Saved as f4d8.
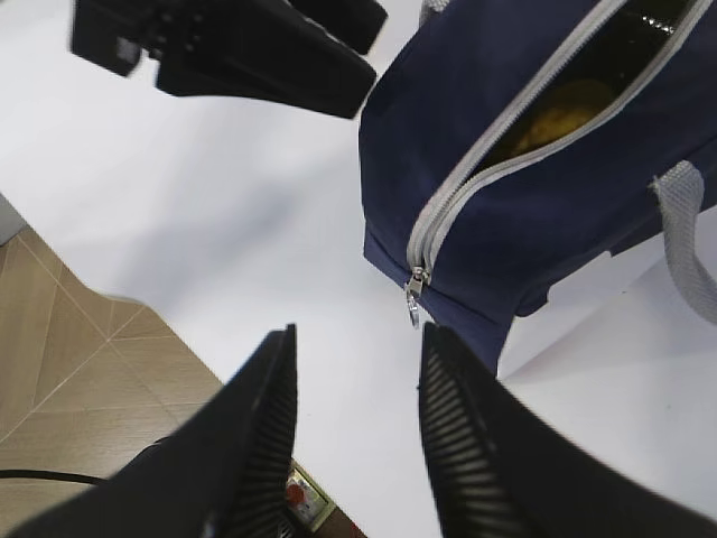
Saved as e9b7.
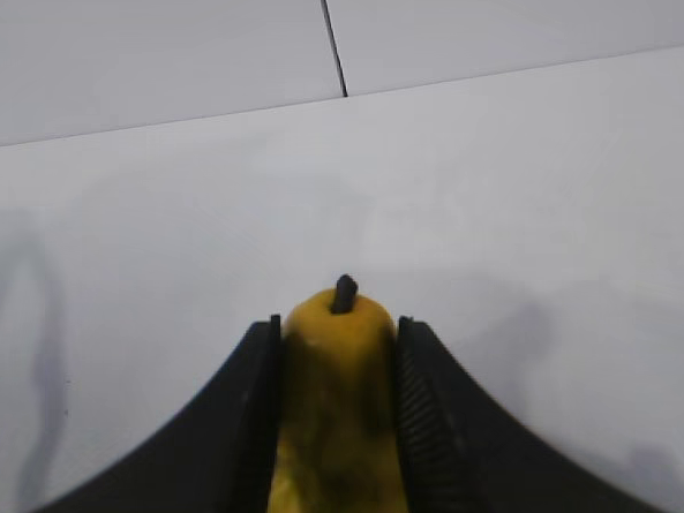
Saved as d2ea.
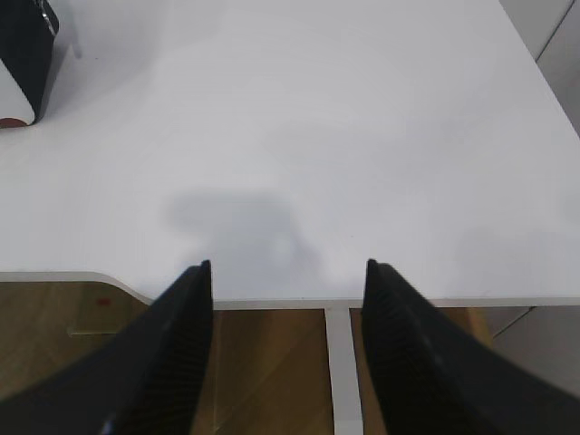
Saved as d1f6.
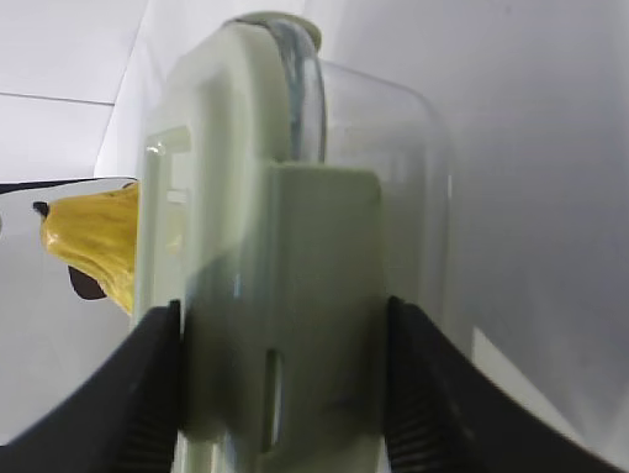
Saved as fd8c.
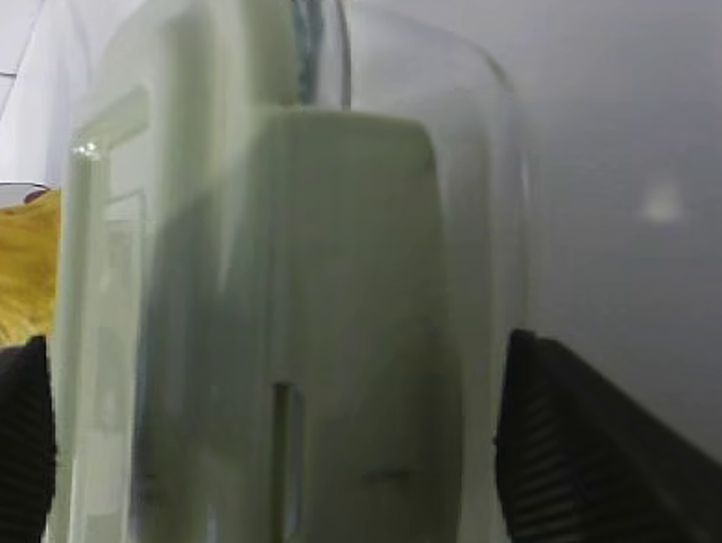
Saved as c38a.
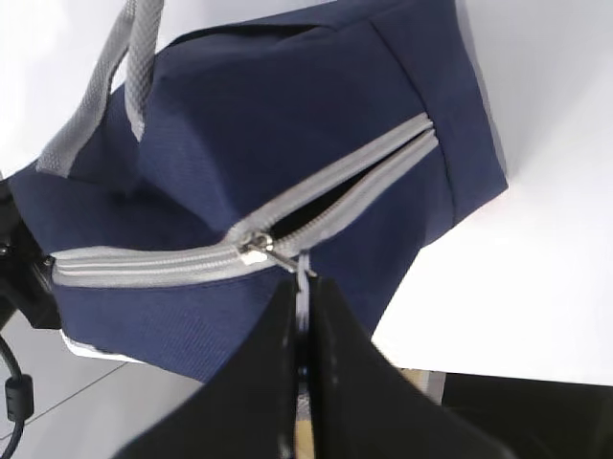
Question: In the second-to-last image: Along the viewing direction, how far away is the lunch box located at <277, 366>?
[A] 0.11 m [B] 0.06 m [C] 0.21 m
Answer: A

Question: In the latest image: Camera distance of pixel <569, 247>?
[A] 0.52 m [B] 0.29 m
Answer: B

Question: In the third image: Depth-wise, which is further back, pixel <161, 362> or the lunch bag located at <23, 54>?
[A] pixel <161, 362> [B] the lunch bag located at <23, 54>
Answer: B

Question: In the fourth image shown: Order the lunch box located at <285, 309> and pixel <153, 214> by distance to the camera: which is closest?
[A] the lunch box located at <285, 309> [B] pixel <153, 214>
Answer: A

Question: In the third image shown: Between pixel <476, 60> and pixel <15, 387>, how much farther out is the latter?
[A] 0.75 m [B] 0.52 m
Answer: B

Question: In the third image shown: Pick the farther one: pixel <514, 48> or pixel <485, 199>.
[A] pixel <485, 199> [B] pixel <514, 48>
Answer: B

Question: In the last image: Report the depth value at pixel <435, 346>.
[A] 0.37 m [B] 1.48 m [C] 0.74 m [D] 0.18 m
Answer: A

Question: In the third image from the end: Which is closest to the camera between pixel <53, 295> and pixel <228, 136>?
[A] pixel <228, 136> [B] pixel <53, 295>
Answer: A

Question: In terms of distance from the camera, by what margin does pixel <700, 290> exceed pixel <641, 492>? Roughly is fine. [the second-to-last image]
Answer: 0.04 m.

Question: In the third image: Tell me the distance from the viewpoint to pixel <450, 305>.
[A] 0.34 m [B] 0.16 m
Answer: A

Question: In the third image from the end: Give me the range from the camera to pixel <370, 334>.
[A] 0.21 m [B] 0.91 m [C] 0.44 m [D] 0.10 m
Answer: D

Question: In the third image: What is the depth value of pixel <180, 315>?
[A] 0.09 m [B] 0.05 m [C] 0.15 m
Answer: A

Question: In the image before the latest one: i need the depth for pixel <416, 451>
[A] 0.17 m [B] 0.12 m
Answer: B

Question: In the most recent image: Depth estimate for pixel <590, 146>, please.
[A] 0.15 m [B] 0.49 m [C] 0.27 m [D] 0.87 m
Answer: C

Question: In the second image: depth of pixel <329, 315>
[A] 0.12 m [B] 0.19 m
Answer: A

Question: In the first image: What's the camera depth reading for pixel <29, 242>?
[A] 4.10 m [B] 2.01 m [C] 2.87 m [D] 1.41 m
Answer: D

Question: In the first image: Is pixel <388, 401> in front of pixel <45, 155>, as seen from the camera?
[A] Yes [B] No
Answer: A

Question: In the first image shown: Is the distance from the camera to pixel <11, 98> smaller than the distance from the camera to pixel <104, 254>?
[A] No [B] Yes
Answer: A

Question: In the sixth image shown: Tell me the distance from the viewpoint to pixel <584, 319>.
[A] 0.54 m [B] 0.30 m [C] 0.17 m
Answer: B

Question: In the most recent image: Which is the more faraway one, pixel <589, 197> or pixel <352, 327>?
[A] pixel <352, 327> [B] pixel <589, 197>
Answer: B

